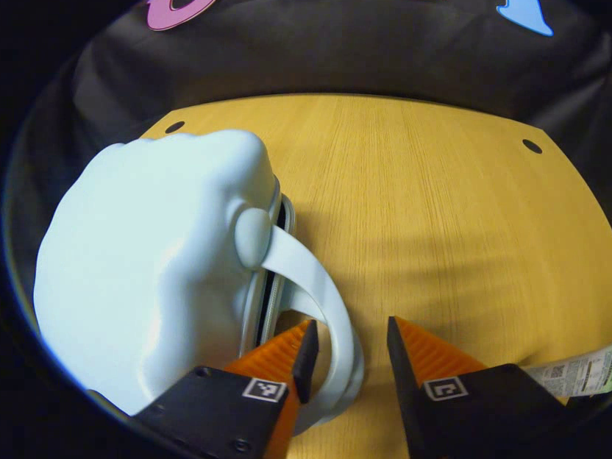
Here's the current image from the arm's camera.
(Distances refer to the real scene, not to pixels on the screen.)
* **straight-line distance the spot at <398, 337> to the spot at <450, 176>:** 26.7cm
* **the wooden bench at <457, 235> distance from the spot at <465, 96>:** 45.4cm
* **farther from camera (the spot at <465, 96> vs the wooden bench at <457, 235>):** the spot at <465, 96>
* **distance camera to the spot at <362, 89>:** 43.9cm
* **the spot at <450, 176>/the spot at <248, 318> farther from lens:** the spot at <450, 176>
* **spatial distance the spot at <362, 89> to the spot at <248, 383>:** 58.4cm
* **measured distance the spot at <395, 81> to the spot at <248, 318>:** 55.8cm
